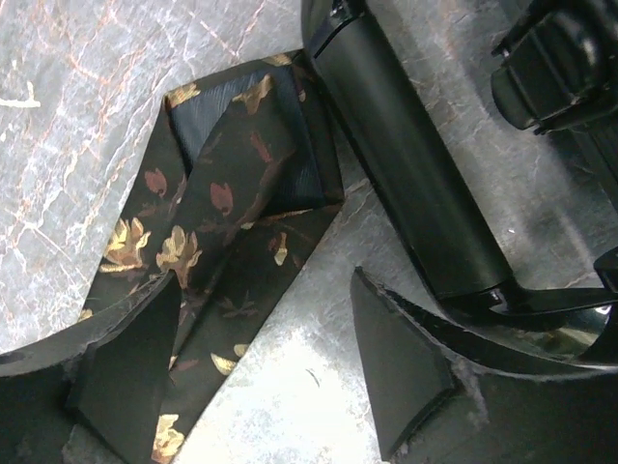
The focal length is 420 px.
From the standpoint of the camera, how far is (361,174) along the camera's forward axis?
152 millimetres

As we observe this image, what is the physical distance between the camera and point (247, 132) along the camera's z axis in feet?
0.459

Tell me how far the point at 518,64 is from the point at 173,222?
122 millimetres

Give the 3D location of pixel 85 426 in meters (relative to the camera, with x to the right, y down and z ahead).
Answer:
(-0.040, 0.035, 0.070)

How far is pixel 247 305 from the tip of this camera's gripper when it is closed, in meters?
0.018

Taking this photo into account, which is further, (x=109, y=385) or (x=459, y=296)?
(x=459, y=296)

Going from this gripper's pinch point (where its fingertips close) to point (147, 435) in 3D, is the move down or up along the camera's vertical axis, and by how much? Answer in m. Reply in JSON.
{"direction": "down", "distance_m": 0.037}

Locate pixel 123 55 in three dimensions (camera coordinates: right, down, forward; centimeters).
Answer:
(-7.9, -7.5, 16.9)

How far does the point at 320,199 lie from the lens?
0.144 m

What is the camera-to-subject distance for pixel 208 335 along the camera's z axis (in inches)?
6.45

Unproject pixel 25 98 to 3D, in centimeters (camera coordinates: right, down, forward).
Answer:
(-13.3, -6.3, 18.3)

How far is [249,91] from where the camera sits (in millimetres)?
142

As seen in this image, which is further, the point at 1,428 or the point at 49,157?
the point at 49,157

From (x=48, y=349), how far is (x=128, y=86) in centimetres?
12.9

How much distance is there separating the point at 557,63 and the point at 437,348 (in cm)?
6.1

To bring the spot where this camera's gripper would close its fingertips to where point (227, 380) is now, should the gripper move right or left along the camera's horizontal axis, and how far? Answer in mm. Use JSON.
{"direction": "left", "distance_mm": 18}

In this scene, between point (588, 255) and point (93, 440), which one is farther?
point (588, 255)

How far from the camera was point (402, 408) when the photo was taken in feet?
0.320

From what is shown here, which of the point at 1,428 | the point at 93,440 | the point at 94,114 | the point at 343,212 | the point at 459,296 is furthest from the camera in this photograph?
the point at 94,114

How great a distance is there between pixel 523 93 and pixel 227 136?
0.088 metres

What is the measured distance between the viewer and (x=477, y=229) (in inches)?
4.95

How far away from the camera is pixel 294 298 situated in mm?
162

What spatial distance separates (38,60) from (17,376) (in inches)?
7.15

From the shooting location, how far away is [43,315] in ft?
0.634

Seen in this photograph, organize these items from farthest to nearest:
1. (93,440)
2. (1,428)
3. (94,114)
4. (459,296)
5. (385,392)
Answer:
(94,114) → (459,296) → (385,392) → (93,440) → (1,428)

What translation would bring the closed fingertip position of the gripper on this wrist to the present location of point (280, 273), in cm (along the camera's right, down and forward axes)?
(0.5, -0.2, 0.9)

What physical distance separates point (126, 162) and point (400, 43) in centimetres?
11.8
